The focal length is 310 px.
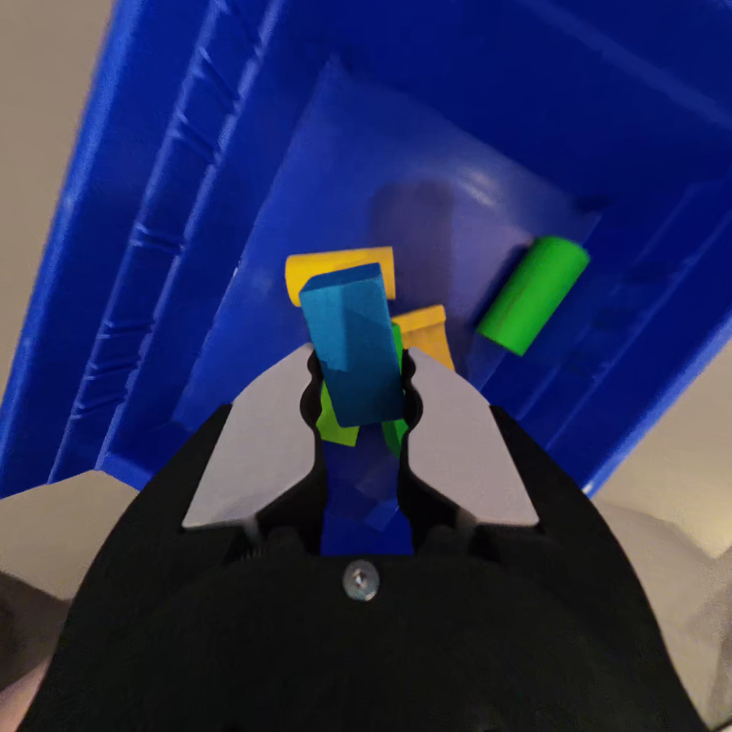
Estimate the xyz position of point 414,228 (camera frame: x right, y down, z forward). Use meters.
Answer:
(0.030, -0.085, 0.190)

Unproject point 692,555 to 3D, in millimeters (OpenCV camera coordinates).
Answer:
(238, 138, 224)

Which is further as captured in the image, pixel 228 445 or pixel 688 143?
pixel 688 143

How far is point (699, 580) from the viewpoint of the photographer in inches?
10.19

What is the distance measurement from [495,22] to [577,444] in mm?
164

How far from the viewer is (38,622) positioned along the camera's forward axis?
0.38 m

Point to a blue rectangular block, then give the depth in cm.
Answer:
(352, 348), 11.5 cm

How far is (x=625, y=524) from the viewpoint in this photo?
22.2 centimetres

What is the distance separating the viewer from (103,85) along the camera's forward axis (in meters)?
0.10

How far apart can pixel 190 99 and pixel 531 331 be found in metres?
0.19

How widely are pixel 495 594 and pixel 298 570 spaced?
32 millimetres

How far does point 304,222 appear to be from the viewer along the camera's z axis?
0.637ft

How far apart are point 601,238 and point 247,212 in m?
0.20

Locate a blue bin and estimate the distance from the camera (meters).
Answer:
[158,237], 0.139 meters

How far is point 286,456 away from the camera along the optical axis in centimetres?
7.7

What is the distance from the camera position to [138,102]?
106 mm

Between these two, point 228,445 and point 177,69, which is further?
point 177,69

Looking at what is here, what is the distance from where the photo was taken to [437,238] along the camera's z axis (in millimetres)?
190

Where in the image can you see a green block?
(336,426)

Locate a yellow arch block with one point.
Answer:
[341, 265]

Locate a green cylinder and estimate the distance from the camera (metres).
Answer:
(532, 295), 0.164 metres
